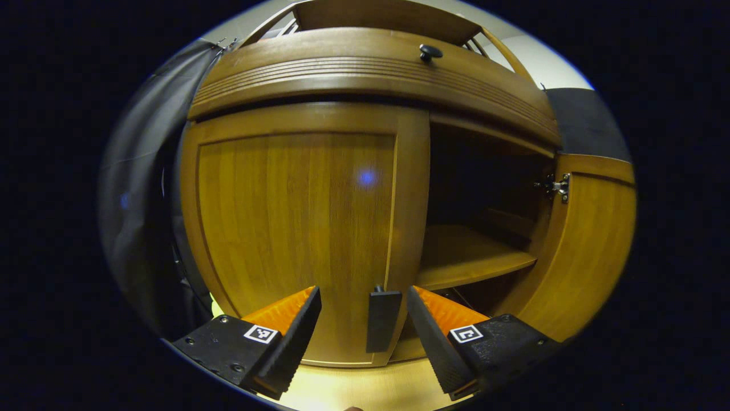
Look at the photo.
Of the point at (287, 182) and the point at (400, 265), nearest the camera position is the point at (287, 182).
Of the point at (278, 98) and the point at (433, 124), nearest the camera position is the point at (278, 98).
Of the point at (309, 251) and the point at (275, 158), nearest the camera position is the point at (275, 158).
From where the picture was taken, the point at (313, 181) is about 14.2 centimetres away.
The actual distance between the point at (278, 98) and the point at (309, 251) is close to 15.7 centimetres.
